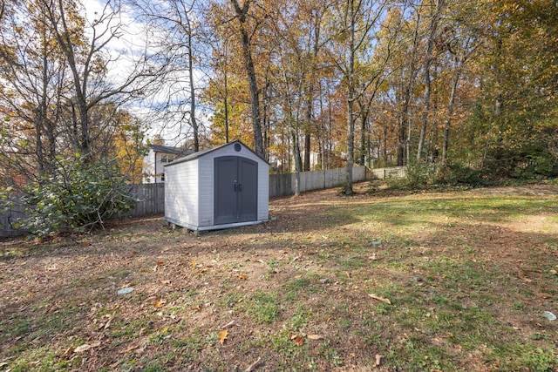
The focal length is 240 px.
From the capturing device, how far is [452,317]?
2.21 meters

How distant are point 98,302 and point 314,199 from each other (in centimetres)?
933

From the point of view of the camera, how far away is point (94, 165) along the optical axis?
7.26m

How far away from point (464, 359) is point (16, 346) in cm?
360

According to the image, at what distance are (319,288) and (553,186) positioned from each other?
37.3 ft

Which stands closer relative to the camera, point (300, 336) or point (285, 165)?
point (300, 336)

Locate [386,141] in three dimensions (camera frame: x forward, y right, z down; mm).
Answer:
(26094, 11527, -4760)

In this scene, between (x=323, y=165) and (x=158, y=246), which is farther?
(x=323, y=165)

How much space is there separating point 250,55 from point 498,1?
917 centimetres

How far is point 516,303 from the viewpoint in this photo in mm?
2404

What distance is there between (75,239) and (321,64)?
1231 cm

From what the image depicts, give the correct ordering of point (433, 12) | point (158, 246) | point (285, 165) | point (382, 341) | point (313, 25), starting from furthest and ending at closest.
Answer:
point (285, 165)
point (313, 25)
point (433, 12)
point (158, 246)
point (382, 341)

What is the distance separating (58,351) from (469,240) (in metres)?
5.64

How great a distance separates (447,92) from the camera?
15570mm

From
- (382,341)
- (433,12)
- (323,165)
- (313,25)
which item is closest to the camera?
(382,341)

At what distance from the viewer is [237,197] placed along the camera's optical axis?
20.6 ft

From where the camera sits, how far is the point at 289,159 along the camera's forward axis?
23.0 meters

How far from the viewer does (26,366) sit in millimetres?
1856

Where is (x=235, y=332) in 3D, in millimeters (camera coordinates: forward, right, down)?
(2135, -378, 1283)

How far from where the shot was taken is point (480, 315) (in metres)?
2.23

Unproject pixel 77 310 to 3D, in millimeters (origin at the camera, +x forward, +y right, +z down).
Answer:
(2639, -2185, 1350)

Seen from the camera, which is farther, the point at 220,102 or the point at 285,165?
the point at 285,165

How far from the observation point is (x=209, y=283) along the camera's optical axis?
3.12m
